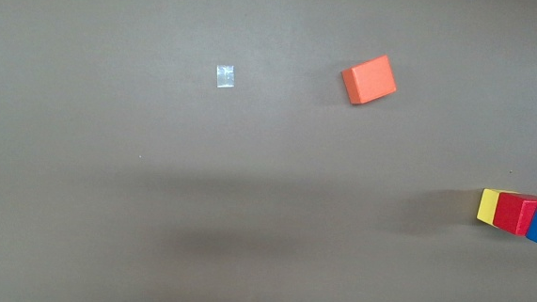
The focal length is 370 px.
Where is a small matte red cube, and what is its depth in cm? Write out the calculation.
Pixel: (369, 81)
Edge pixels: (346, 88), (392, 73)
Span in pixels = sqrt((392 - 346)^2 + (88 - 73)^2) = 48 px
True span ≈ 6.2 cm
Distance from the camera = focal length * true span / span in pixels = 370 * 6.2 / 48 = 47.8 cm
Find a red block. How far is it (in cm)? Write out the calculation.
Pixel: (514, 211)
Edge pixels: (510, 231), (519, 194)
Span in pixels = sqrt((519 - 510)^2 + (231 - 194)^2) = 38 px
True span ≈ 5.1 cm
Distance from the camera = focal length * true span / span in pixels = 370 * 5.1 / 38 = 49.7 cm
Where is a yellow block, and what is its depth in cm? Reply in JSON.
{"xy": [490, 198], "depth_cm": 53.3}
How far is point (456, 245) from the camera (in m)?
0.571
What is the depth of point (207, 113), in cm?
52.8
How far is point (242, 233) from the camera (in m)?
0.567
